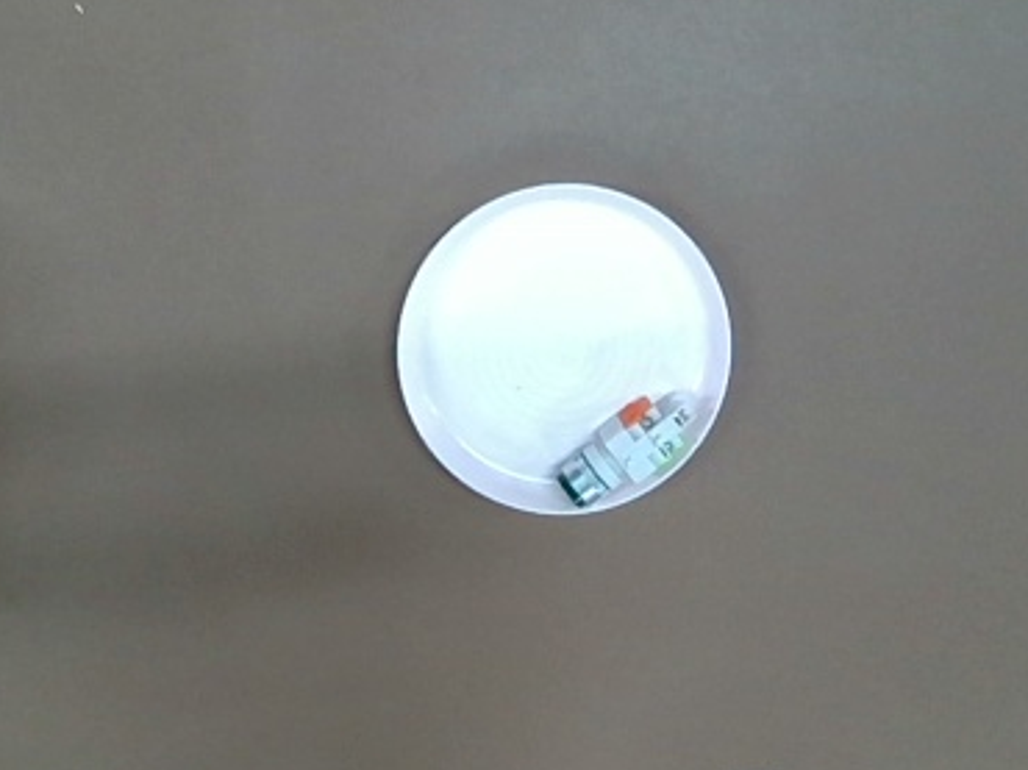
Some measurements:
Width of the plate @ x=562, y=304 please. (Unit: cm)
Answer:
Somewhere near 18.4 centimetres.
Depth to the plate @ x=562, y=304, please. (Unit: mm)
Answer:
I'd estimate 605 millimetres.
